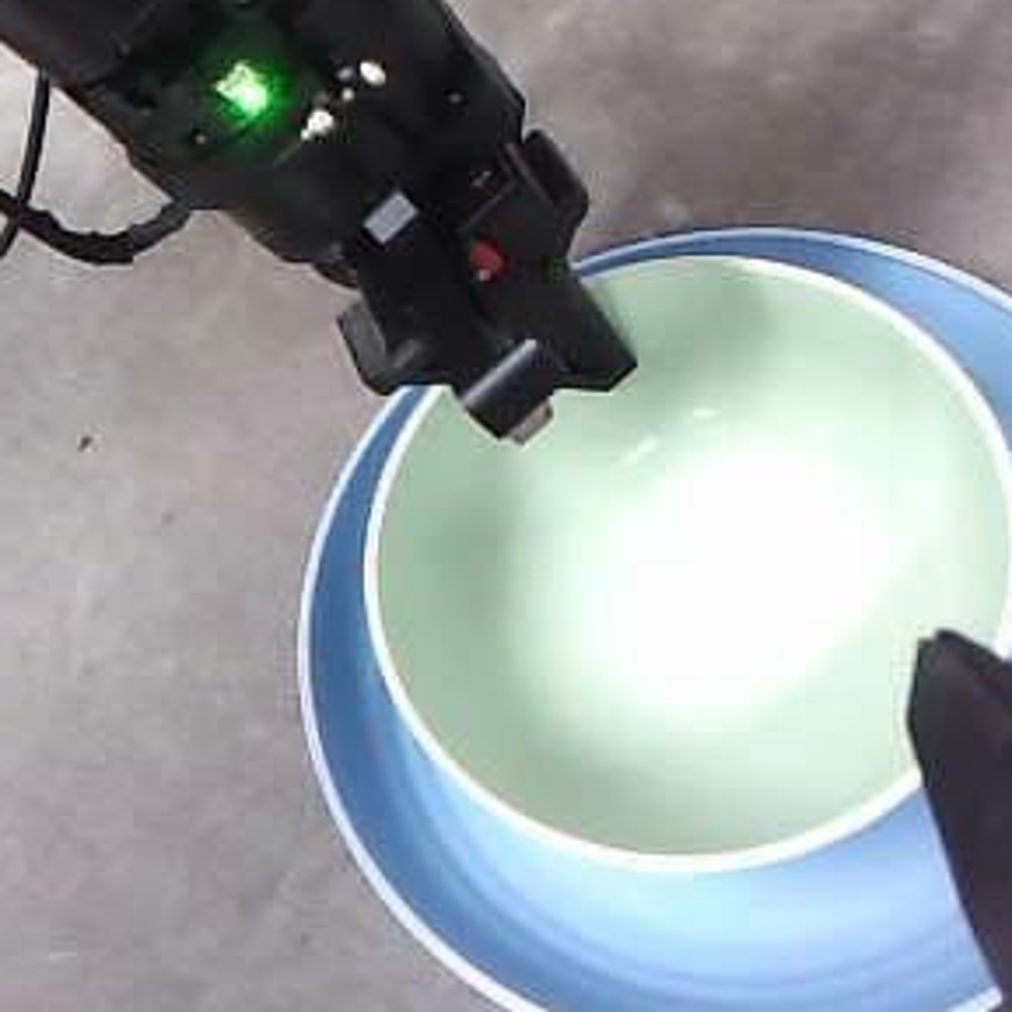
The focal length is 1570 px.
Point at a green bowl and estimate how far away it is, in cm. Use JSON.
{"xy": [656, 611], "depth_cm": 38.4}
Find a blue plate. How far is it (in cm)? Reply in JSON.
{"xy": [835, 957], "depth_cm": 32.7}
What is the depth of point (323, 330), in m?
0.468
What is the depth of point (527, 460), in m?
0.397
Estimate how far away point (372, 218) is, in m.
0.303
